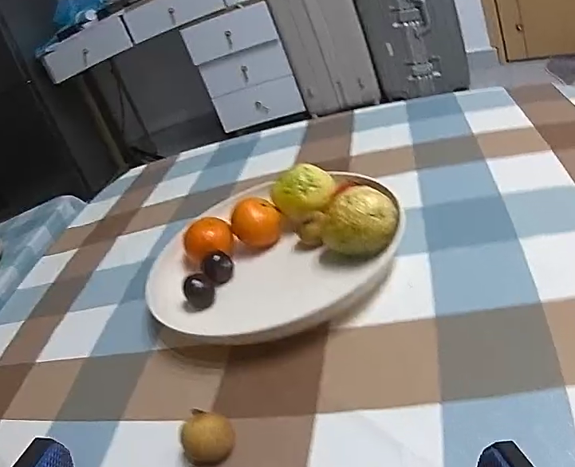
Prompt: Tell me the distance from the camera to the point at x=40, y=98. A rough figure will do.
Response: 198 cm

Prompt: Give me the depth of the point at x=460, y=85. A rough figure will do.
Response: 179 cm

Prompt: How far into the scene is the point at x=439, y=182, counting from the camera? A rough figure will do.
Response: 42 cm

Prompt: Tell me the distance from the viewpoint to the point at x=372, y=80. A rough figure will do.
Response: 184 cm

